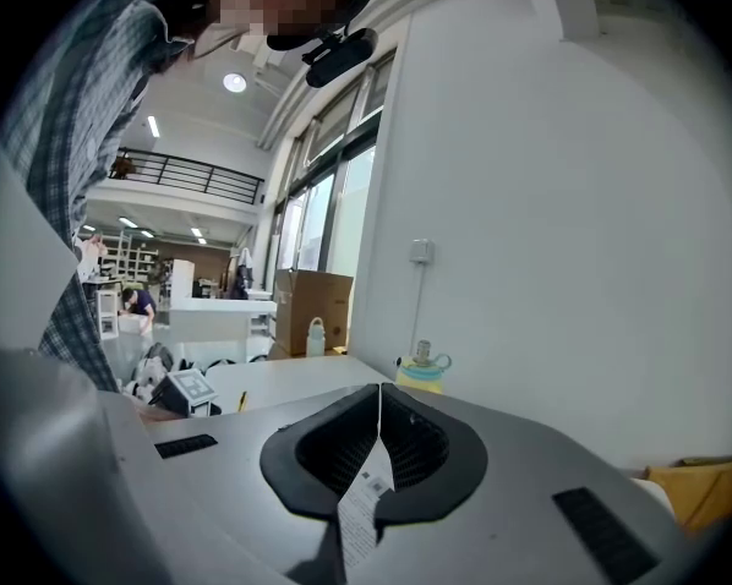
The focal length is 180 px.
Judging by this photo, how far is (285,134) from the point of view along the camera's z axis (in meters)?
3.693

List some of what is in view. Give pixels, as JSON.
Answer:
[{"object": "paper slip", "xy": [361, 504]}]

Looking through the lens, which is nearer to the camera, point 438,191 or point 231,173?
point 438,191

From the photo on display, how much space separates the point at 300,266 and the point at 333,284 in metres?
1.538

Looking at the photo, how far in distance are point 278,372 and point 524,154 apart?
1129mm

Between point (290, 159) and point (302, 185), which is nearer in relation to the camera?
point (302, 185)

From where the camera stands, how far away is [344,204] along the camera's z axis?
5.852ft

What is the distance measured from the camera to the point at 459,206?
0.585 m

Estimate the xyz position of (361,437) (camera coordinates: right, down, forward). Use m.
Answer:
(-0.003, 0.076, 0.083)

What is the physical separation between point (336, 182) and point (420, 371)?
1.999 meters

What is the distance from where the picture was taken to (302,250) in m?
2.344

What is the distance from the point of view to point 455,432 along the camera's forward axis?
0.058 m

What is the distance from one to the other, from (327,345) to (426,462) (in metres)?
0.992

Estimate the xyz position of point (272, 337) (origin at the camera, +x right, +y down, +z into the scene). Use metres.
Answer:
(-1.086, 0.513, 2.000)

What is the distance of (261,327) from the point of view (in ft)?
9.882

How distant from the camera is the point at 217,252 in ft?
13.830

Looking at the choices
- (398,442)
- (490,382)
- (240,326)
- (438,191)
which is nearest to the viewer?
(398,442)

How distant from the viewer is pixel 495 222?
492 mm
